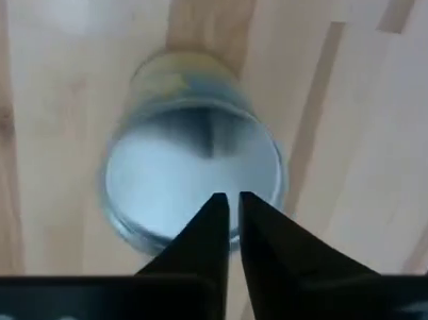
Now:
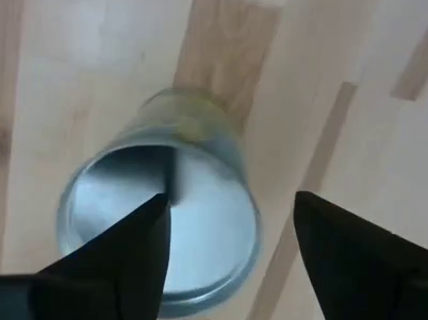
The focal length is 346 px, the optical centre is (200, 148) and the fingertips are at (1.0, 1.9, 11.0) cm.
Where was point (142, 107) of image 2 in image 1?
[141, 69]
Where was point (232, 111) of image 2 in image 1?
[229, 61]
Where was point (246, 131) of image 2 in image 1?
[243, 80]
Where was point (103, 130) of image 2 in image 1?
[107, 96]
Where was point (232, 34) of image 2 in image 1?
out of view
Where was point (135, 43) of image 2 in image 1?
[125, 4]
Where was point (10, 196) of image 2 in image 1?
[21, 173]
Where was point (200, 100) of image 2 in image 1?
[196, 55]
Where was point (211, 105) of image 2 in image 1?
[207, 59]
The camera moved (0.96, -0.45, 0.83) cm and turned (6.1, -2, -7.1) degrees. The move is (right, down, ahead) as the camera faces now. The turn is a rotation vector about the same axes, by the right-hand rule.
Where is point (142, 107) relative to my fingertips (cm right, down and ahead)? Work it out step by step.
Match in image 1: (141, 69)
Lens distortion: small
With the camera's turn undone = (141, 69) rotated by (-6.1, 2, 7.1) degrees = (162, 101)
Parallax in x = 162 − 142 = 20 px
Pixels from centre = 162 − 200 = -38 px
Depth = (focal length × move right − pixels from centre × move ahead) / parallax = (346 × 0.96 − (-38) × 0.83) / 20 = (332.16 − (-31.54)) / 20 = 363.7 / 20 = 18.2 cm
Right of the camera = (x − centre x) × depth / focal length = (142 − 200) × 18.2 / 346 = -3.1 cm
Down from the camera = (y − centre y) × depth / focal length = (107 − 148) × 18.2 / 346 = -2.2 cm
Offset = (right, down, depth) − fingertips = (-3.1, -2.2, 18.2) − (1.0, 1.9, 11.0) = (-4.1, -4.1, 7.2) cm
Would the fingertips close on that exact spot? no
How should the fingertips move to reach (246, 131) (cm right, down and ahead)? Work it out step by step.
Match in image 1: (243, 80)
Lens distortion: small
With the camera's turn undone = (243, 80) rotated by (-6.1, 2, 7.1) degrees = (260, 124)
Parallax in x = 260 − 246 = 14 px
Pixels from centre = 260 − 200 = 60 px
Depth = (focal length × move right − pixels from centre × move ahead) / parallax = (346 × 0.96 − 60 × 0.83) / 14 = (332.16 − 49.8) / 14 = 282.36 / 14 = 20.2 cm
Right of the camera = (x − centre x) × depth / focal length = (246 − 200) × 20.2 / 346 = 2.7 cm
Down from the camera = (y − centre y) × depth / focal length = (131 − 148) × 20.2 / 346 = -1.0 cm
Offset = (right, down, depth) − fingertips = (2.7, -1.0, 20.2) − (1.0, 1.9, 11.0) = (1.7, -2.9, 9.2) cm
Would the fingertips close on that exact spot? no
